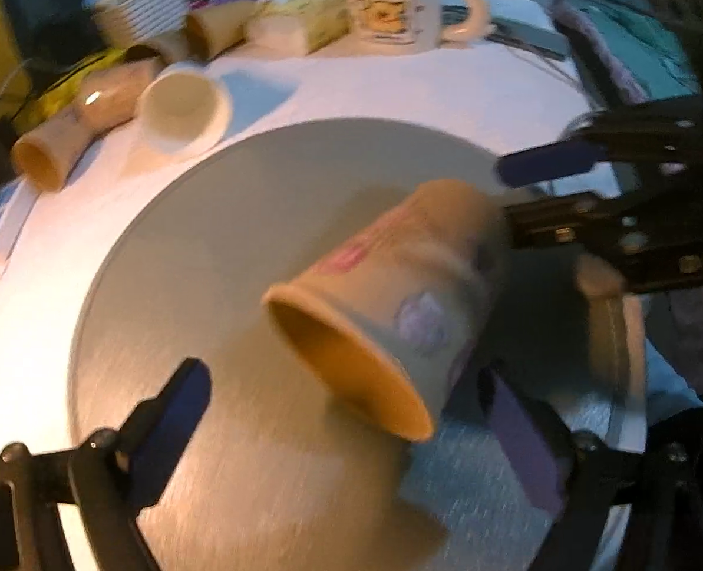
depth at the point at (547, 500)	3 in
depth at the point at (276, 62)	12 in
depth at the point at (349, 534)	5 in
